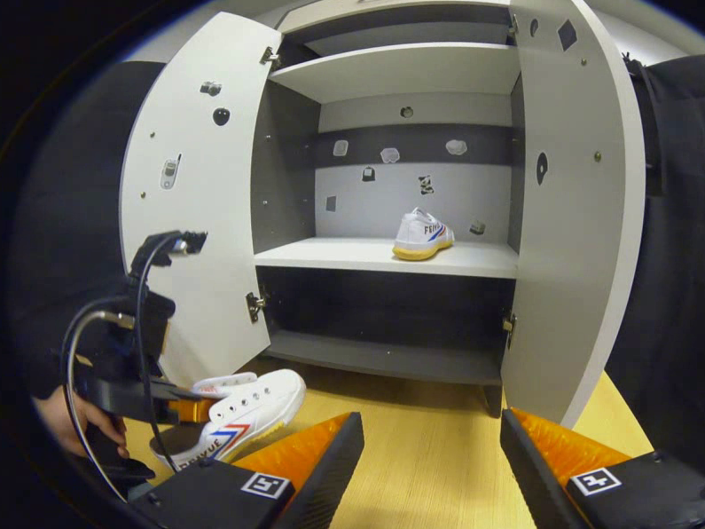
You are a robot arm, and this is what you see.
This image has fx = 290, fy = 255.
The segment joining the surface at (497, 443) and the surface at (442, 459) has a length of 103 mm.
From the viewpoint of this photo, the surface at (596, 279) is 124 mm away.
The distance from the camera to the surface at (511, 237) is 530 mm.
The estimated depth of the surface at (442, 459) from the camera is 336 mm.
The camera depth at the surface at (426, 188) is 636 mm.
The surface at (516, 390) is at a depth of 271 mm.
